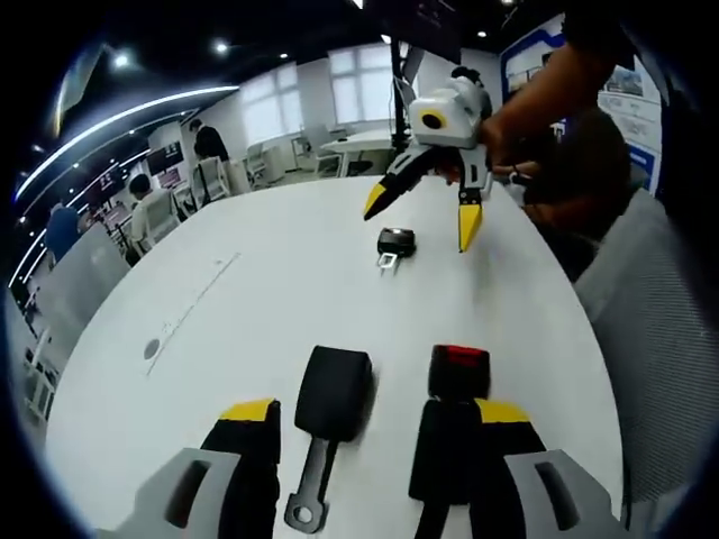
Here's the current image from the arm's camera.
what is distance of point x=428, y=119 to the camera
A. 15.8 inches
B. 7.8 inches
B. 7.8 inches
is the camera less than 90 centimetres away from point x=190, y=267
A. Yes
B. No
A. Yes
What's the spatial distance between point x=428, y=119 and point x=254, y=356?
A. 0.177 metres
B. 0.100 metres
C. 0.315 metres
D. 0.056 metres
C. 0.315 metres
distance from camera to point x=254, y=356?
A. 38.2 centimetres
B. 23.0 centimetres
B. 23.0 centimetres
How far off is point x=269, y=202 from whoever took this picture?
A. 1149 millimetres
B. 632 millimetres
B. 632 millimetres
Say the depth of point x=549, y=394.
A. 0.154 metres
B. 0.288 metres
A. 0.154 metres
